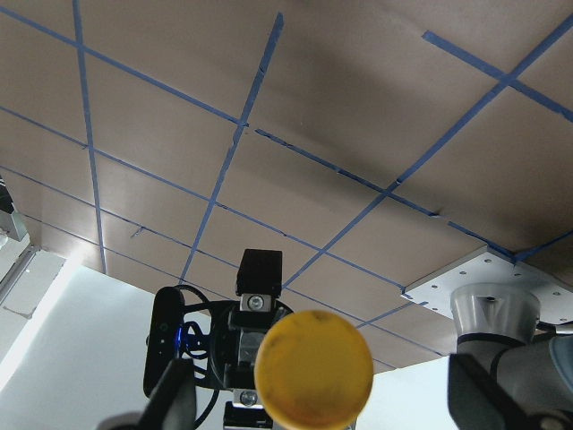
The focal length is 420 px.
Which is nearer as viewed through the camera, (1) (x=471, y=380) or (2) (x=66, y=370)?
(1) (x=471, y=380)

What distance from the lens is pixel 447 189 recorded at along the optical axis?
0.589 m

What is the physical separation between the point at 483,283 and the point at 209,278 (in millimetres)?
679

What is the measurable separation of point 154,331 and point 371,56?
35.1 cm

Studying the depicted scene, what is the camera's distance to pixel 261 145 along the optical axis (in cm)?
62.3

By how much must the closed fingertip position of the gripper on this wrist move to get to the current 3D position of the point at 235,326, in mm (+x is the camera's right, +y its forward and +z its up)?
(-43, 86, -8)

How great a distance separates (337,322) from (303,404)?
27 mm

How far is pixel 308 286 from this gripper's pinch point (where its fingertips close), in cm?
83.4

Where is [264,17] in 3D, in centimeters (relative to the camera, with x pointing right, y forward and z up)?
(-2.6, 45.1, 21.4)

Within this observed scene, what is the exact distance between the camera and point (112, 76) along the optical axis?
1.941ft

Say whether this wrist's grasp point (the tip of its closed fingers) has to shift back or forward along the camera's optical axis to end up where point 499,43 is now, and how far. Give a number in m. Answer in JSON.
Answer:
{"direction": "forward", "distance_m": 0.243}

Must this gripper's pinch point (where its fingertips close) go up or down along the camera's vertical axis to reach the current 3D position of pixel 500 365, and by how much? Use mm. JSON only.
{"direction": "down", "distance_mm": 169}

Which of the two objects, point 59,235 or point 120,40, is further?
point 59,235

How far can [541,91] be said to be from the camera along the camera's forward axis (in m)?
0.431

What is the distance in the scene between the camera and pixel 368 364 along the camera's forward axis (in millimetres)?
129

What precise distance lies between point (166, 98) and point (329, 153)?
0.245 meters

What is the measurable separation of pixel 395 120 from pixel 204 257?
2.130 feet

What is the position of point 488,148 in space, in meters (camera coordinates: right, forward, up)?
(0.245, 0.510, 0.082)

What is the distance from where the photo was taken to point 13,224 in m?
1.258

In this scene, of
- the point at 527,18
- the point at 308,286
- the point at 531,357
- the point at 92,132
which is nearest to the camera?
the point at 527,18

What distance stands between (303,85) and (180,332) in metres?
0.326

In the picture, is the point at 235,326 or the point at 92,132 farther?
the point at 92,132

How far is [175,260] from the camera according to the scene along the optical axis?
42.74 inches

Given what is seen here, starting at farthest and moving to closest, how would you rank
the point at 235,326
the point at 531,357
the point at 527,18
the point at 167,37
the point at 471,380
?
the point at 531,357 → the point at 167,37 → the point at 527,18 → the point at 235,326 → the point at 471,380

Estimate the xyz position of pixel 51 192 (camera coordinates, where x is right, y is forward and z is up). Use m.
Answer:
(-0.546, 0.958, 0.053)

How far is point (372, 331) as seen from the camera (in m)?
1.107

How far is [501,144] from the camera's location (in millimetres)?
499
